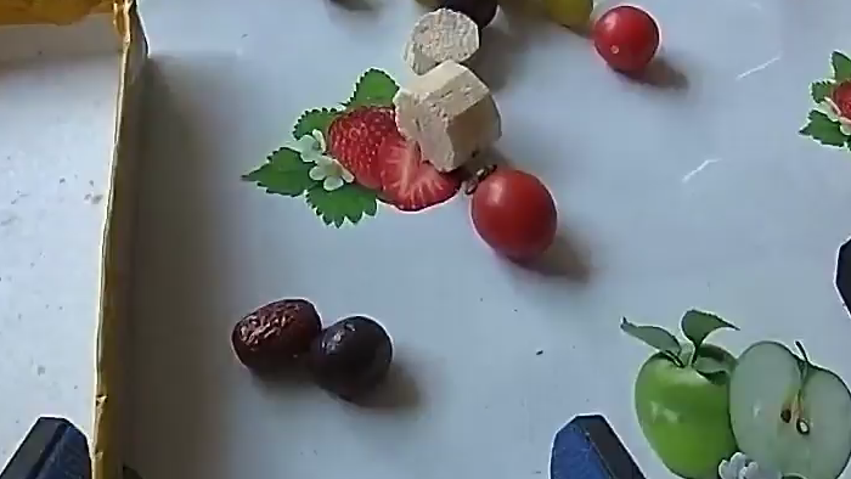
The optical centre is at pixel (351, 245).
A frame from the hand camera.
Question: Using a camera-centered coordinate system with x right, y down, z forward, where is the red date, in centimetres?
Answer: -1.4, 3.3, 23.9

Question: Tell me the x, y and z of the dark plum as seen from the camera, in centimetres, with x right, y down, z forward.
Answer: 1.1, 4.0, 23.3

